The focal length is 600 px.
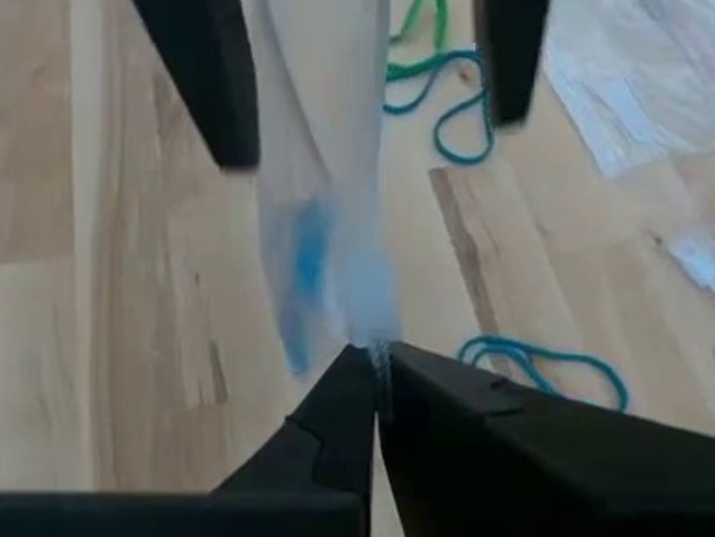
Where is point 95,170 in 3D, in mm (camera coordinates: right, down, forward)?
(-133, -50, 294)

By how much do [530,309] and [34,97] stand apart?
278 millimetres

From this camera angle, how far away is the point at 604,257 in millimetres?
301

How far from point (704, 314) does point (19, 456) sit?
12.16 inches

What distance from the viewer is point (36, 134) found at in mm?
300

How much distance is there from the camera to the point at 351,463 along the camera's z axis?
65mm

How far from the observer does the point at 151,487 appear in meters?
0.234

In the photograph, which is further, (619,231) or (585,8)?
(585,8)

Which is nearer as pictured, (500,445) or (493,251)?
(500,445)

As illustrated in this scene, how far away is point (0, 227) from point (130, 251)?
65 millimetres

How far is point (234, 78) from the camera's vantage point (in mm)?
83

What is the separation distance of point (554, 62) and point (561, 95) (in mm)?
25

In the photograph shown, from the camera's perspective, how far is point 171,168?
29.9 centimetres

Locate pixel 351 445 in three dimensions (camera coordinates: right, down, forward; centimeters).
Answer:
(-0.1, 2.0, 6.9)

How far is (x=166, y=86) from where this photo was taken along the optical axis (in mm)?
322

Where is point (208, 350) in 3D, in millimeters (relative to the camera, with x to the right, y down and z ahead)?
(-66, 36, 260)

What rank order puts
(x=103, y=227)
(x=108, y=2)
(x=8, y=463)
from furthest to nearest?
(x=108, y=2) → (x=103, y=227) → (x=8, y=463)

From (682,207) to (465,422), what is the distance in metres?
0.299

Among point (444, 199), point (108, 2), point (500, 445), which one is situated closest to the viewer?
point (500, 445)

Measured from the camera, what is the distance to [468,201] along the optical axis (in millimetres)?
308

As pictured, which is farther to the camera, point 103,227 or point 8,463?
point 103,227

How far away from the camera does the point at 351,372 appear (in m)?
0.090

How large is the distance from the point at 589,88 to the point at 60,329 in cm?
30.7
